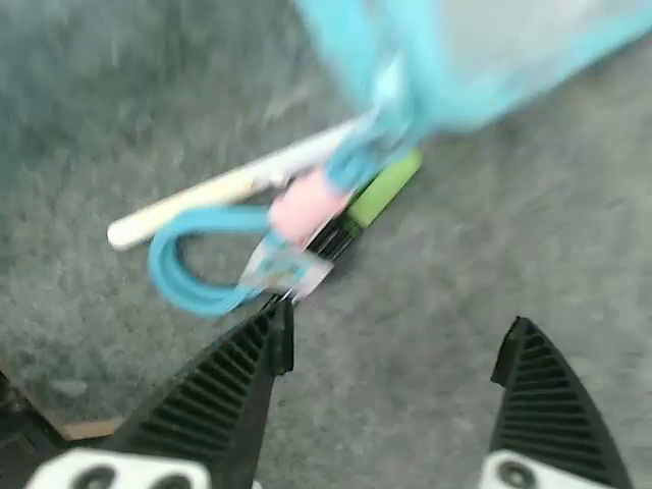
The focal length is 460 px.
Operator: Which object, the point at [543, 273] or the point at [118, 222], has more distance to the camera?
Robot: point at [543, 273]
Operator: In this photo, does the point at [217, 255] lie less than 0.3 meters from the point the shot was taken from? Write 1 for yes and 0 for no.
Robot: 1
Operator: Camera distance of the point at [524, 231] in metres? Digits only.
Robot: 0.230
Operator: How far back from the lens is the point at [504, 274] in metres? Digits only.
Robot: 0.230
